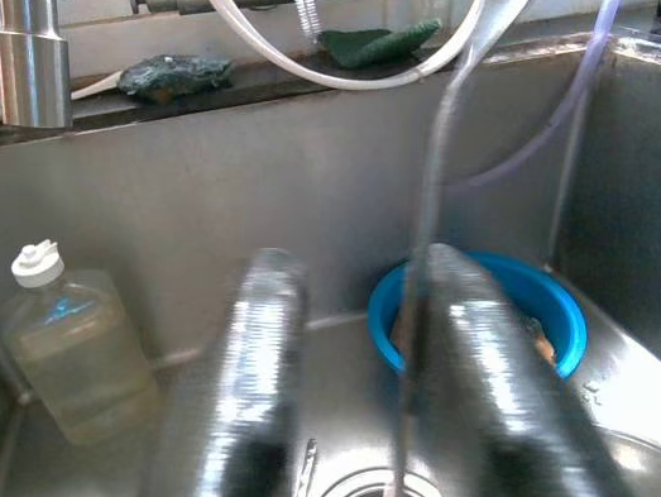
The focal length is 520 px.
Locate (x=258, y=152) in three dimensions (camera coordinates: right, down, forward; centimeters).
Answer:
(-5.2, -6.9, 35.8)

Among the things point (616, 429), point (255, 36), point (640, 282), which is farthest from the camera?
point (640, 282)

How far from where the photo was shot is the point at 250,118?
344mm

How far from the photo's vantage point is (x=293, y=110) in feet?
1.15

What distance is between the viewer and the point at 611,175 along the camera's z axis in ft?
1.31

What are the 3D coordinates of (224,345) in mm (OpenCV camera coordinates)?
(-14, 12, 63)

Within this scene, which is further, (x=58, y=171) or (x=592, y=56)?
(x=592, y=56)

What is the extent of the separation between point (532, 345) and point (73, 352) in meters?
0.33

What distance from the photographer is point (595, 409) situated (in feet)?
1.21

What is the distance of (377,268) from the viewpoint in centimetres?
44.1

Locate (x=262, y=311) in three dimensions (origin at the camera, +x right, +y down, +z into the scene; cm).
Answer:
(-1.0, 0.9, 6.9)

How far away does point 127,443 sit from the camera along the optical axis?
0.37 meters

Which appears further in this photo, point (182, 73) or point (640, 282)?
point (640, 282)

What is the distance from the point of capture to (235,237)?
386 mm

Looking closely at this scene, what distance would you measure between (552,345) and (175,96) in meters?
0.34

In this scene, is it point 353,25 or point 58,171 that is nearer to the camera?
point 58,171

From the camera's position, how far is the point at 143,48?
34.6 centimetres

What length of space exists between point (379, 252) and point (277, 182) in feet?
0.38

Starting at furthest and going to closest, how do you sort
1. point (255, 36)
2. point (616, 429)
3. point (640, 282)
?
point (640, 282) → point (616, 429) → point (255, 36)

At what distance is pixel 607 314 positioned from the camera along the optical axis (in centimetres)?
43.5

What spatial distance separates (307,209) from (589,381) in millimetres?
257

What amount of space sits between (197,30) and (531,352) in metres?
0.35

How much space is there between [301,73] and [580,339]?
27.5 cm
